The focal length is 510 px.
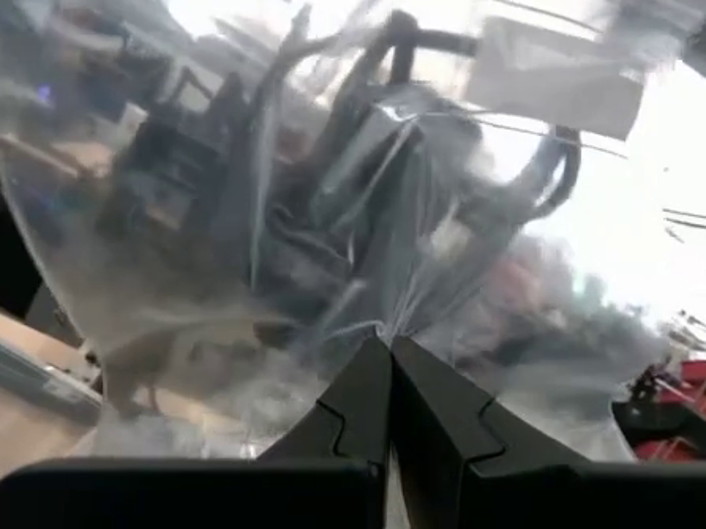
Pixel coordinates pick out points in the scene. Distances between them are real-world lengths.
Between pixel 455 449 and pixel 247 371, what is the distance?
5.36 inches

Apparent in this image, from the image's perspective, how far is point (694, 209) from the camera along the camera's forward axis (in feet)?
12.269

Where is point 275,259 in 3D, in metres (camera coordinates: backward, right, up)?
(-0.190, -0.029, 0.002)

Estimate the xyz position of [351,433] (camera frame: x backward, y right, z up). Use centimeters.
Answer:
(-6.4, 0.0, -2.1)

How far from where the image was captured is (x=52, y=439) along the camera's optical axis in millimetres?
644

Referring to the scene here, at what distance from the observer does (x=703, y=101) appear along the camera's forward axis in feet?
9.570

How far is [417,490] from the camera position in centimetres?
8.0

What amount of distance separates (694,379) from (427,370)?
5408mm

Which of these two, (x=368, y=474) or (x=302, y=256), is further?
(x=302, y=256)

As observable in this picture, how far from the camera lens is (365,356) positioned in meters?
0.093

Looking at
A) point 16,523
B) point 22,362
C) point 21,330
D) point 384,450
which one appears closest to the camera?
point 16,523

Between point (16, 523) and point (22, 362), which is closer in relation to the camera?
point (16, 523)

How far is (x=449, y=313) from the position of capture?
19.0cm

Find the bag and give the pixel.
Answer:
(381, 324)

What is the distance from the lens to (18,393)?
0.662m

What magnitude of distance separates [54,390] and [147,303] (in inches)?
23.88

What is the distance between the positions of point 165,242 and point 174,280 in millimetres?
15

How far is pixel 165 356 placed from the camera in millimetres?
190
